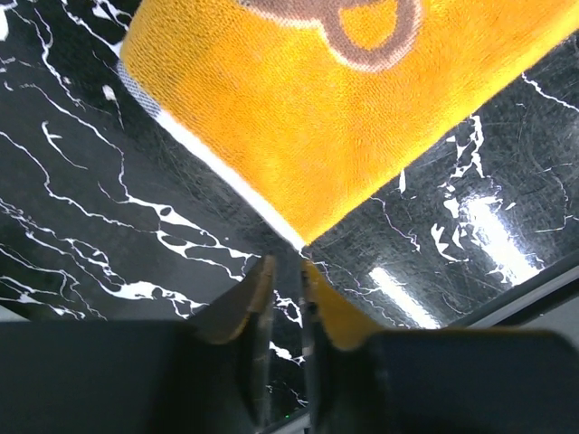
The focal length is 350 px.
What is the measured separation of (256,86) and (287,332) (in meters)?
0.174

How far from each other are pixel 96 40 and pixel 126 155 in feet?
0.174

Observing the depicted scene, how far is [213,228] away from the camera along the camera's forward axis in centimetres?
20.5

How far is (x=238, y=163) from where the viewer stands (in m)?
0.146

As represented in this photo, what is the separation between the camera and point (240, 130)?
0.467ft

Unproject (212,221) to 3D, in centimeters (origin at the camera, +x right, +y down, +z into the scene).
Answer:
(-4.5, 0.1, 20.3)

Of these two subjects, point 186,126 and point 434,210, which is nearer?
point 186,126

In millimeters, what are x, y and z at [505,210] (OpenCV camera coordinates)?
(129, -6, 210)

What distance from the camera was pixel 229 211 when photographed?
0.200 metres

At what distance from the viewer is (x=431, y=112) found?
0.486ft

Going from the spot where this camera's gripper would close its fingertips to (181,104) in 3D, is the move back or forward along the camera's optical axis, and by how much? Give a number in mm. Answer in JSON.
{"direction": "back", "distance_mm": 18}

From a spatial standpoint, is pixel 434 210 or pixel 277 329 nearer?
pixel 434 210

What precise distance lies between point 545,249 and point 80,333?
0.876 ft

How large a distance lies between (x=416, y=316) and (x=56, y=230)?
0.782 ft

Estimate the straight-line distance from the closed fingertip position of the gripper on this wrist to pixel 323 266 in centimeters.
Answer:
7.8

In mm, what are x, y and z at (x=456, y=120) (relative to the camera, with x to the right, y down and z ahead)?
(72, -43, 151)

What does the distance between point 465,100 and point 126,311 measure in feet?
0.756

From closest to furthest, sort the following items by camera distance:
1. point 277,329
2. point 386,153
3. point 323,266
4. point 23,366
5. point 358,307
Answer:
point 23,366 → point 358,307 → point 386,153 → point 323,266 → point 277,329

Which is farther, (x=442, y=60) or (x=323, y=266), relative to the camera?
(x=323, y=266)

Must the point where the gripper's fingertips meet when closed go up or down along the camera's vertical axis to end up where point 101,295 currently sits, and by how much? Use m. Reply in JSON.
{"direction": "down", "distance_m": 0.029}

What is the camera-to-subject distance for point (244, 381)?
0.265ft

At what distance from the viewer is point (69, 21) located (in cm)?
14.9

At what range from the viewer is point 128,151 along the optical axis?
17.9cm

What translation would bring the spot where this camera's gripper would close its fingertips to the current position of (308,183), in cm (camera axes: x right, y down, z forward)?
(1.0, -3.6, 1.2)

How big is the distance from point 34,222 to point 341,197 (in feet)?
0.562

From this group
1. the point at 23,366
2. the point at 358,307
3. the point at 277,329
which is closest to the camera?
the point at 23,366

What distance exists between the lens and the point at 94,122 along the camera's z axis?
0.560 ft
